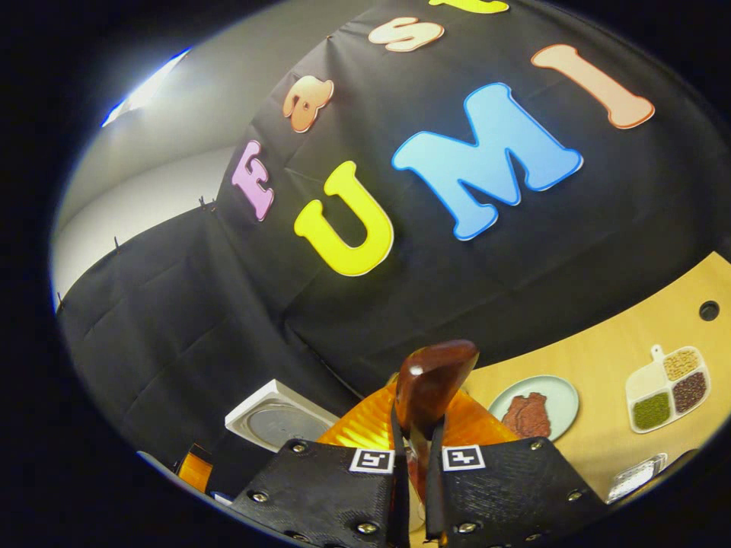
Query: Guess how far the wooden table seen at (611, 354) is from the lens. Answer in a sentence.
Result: The camera sees the wooden table seen at (611, 354) at a depth of 26.3 centimeters.
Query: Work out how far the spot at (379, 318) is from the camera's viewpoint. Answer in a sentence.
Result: Measured from the camera, the spot at (379, 318) is 72.4 centimeters away.
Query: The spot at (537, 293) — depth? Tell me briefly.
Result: The spot at (537, 293) sits 44.1 centimeters from the camera.
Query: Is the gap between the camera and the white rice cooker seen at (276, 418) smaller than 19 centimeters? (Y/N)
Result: N
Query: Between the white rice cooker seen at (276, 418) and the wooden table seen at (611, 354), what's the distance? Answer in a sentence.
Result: distance from the white rice cooker seen at (276, 418) to the wooden table seen at (611, 354) is roughly 69.4 centimeters
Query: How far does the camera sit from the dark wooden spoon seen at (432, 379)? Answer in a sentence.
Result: The range from the camera to the dark wooden spoon seen at (432, 379) is 7.7 centimeters.
